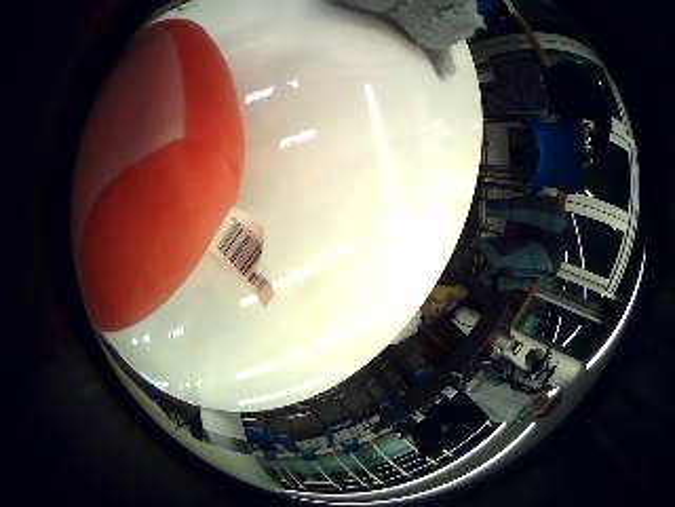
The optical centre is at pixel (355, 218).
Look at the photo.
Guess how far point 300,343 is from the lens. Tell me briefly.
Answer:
Along the camera's viewing axis, point 300,343 is 4.5 in out.
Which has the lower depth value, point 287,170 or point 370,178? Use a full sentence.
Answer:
Looking at point 287,170 and point 370,178, what sits nearer the lens is point 287,170.
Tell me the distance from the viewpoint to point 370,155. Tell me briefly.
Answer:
The range from the camera to point 370,155 is 4.4 in.
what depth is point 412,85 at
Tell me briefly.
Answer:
Point 412,85 is at a depth of 4.5 in.
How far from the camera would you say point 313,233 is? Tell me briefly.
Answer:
Along the camera's viewing axis, point 313,233 is 4.1 in out.
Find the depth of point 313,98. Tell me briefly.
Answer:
Point 313,98 has a depth from the camera of 3.3 in.
